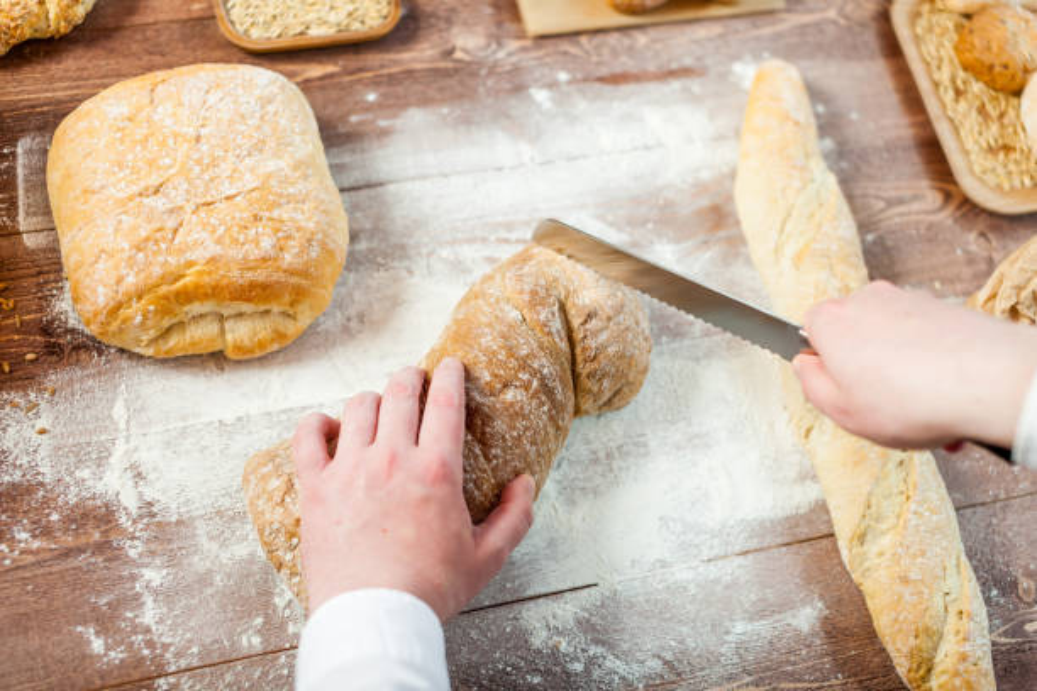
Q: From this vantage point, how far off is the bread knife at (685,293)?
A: 64.3 cm
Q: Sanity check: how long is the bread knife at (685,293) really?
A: 31.0 cm
